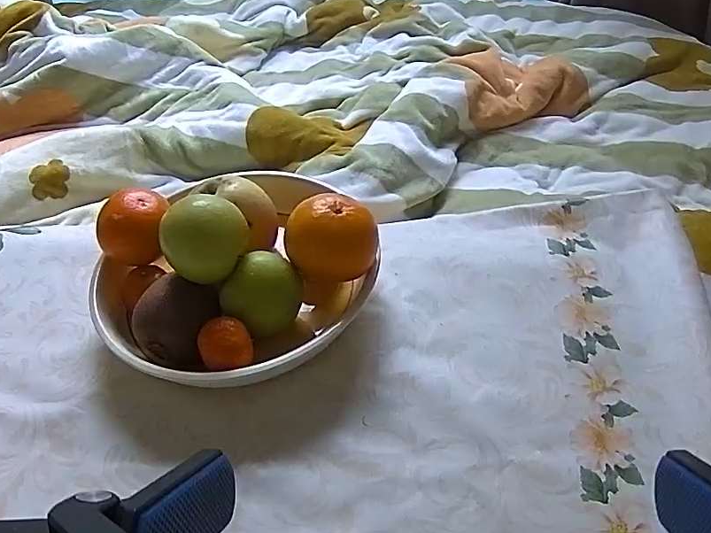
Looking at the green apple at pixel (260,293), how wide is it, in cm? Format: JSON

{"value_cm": 4.8}

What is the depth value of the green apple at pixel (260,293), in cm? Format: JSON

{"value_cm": 38.3}

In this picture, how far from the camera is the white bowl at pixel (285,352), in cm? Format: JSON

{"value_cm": 38.7}

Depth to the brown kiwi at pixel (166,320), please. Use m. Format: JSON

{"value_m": 0.371}

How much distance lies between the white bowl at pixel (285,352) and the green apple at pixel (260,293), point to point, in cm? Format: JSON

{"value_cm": 3.8}

